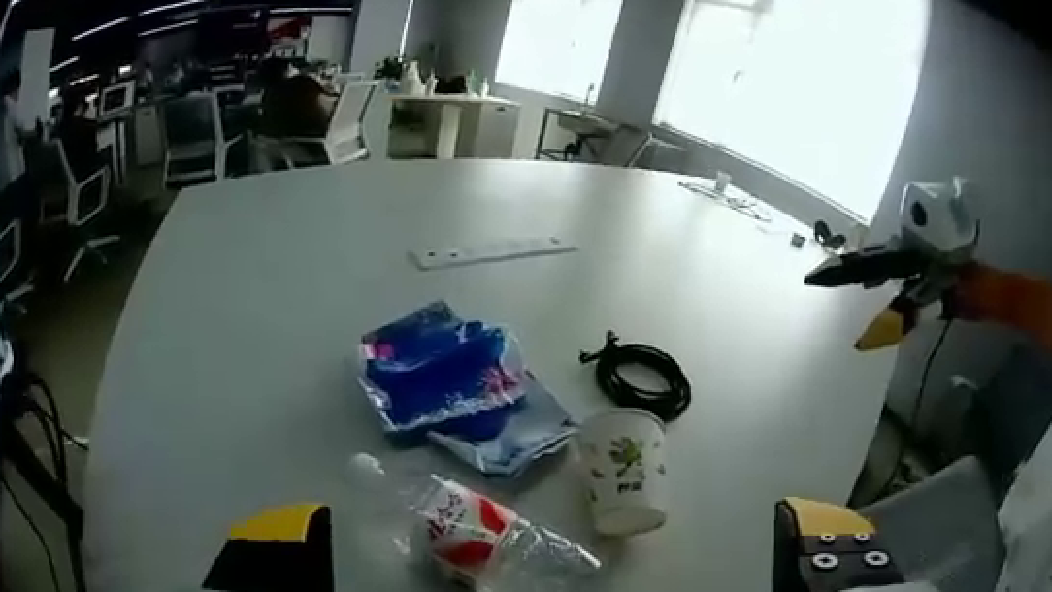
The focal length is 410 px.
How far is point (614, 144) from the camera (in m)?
1.819
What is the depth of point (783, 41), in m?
1.841
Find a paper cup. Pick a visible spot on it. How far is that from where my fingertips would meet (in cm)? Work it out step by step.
Where the fingertips would meet: at (544, 487), depth: about 12.4 cm
Paper cup: at (622, 441), depth: about 28.7 cm
Forward = object depth - fingertip depth = 28.7 - 12.4 = 16.3 cm
Right of the fingertips: about 5.3 cm
Down from the fingertips: about 3.0 cm
Distance = sqrt(forward^2 + right^2 + down^2) = sqrt(16.3^2 + 5.3^2 + 3.0^2) = 17.4 cm
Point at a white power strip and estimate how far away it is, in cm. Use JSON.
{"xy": [435, 257], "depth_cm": 57.4}
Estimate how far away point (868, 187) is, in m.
1.755
